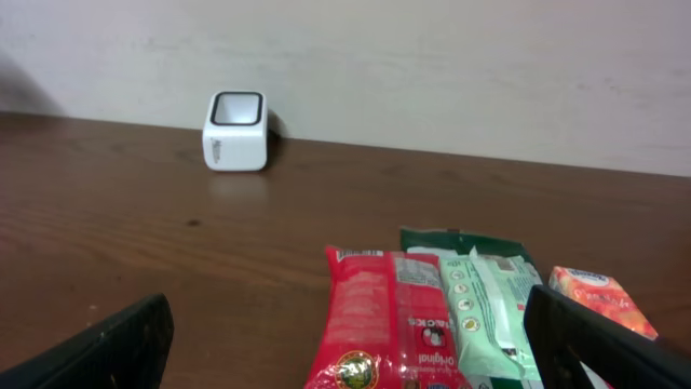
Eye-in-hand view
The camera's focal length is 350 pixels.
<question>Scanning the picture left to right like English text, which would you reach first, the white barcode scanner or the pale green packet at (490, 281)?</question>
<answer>The white barcode scanner</answer>
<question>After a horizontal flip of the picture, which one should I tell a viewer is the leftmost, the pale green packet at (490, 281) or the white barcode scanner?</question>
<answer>The pale green packet</answer>
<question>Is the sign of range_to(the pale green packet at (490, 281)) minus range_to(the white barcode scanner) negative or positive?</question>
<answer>Negative</answer>
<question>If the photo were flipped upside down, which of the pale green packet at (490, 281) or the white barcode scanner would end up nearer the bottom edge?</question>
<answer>The white barcode scanner</answer>
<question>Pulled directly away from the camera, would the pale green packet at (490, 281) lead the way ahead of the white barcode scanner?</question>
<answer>No</answer>
